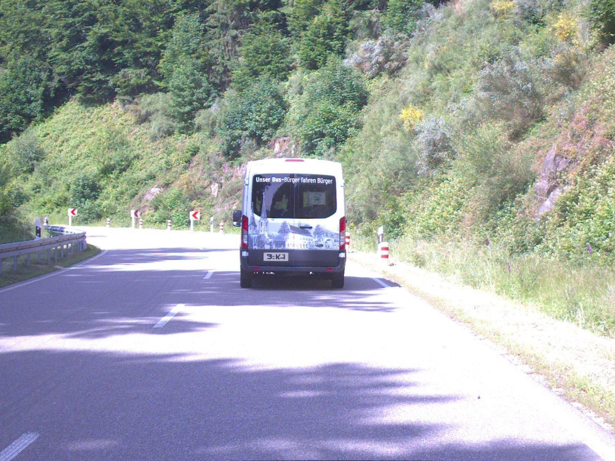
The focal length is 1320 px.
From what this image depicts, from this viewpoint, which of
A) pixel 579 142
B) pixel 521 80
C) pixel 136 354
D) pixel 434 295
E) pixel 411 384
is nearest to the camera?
pixel 411 384

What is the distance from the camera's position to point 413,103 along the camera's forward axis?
74702 mm

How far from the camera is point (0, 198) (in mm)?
55287

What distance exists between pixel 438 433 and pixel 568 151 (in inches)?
918

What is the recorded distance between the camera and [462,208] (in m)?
43.4

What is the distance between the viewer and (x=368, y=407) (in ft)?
33.3

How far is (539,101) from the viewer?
37.8 meters

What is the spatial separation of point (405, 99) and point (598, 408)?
65876mm

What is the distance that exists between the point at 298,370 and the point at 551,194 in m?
20.5

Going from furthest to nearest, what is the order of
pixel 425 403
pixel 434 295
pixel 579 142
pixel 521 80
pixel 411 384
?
pixel 521 80 → pixel 579 142 → pixel 434 295 → pixel 411 384 → pixel 425 403

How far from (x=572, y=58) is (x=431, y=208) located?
1388cm

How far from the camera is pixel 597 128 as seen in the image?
3088cm

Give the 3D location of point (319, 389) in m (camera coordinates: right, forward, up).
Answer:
(0.10, 11.10, -1.33)

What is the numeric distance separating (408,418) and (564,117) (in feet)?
92.3

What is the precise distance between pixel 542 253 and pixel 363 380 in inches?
610

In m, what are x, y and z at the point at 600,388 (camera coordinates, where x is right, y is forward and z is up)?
(2.47, 11.05, -1.32)

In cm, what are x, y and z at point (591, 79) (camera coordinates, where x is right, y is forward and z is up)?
(816, 3770, 431)

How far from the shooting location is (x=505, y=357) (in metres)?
13.5

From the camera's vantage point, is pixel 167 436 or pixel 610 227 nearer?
pixel 167 436

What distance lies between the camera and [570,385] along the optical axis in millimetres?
11383

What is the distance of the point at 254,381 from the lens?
11.6 m

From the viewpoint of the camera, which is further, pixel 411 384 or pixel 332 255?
pixel 332 255

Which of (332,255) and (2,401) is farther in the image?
(332,255)
